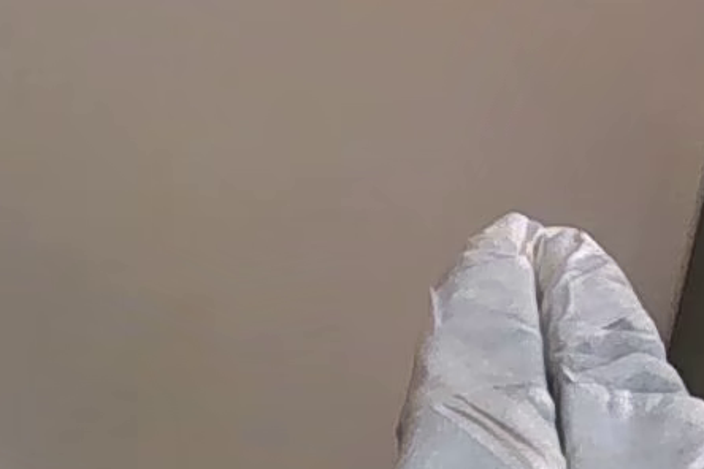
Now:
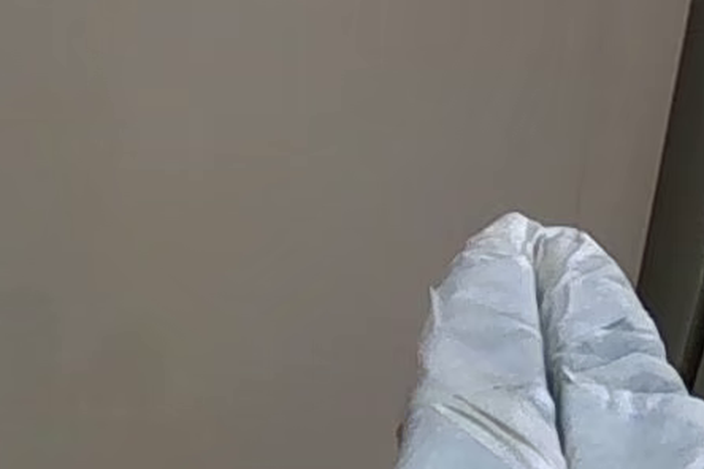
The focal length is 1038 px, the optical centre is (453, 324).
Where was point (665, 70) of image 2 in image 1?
[692, 171]
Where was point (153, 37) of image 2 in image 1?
[113, 207]
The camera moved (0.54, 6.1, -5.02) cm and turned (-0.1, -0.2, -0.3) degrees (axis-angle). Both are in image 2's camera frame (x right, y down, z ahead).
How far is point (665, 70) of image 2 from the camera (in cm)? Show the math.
Same point in image 1: (692, 171)
Lens distortion: small
With the camera's turn undone = (692, 171) rotated by (0.1, 0.2, 0.3) degrees = (697, 170)
Parallax in y = 170 − 70 = 100 px
Pixels from centre = 170 − 324 = -154 px
Depth = (focal length × move down − pixels from centre × move ahead) ÷ parallax = (1038 × 6.1 − (-154) × (-5.02)) ÷ 100 = (6331.8 − 773.08) ÷ 100 = 5558.72 ÷ 100 = 55.6 cm
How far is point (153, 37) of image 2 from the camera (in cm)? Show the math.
Same point in image 1: (113, 207)
Lens distortion: small
With the camera's turn undone = (113, 207) rotated by (0.1, 0.2, 0.3) degrees = (118, 204)
Parallax in y = 204 − 37 = 167 px
Pixels from centre = 204 − 324 = -120 px
Depth = (focal length × move down − pixels from centre × move ahead) ÷ parallax = (1038 × 6.1 − (-120) × (-5.02)) ÷ 167 = (6331.8 − 602.4) ÷ 167 = 5729.4 ÷ 167 = 34.3 cm
